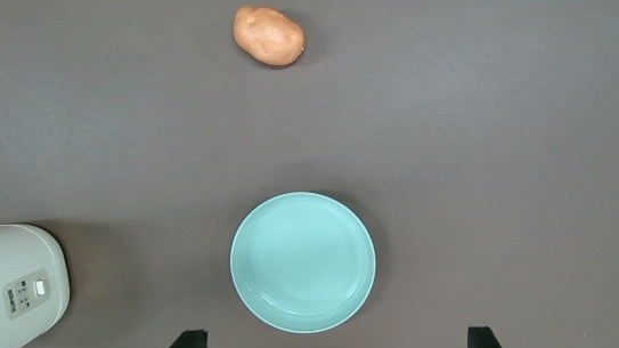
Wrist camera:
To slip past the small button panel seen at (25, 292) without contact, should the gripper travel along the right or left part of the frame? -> right
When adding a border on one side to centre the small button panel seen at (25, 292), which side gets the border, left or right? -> left
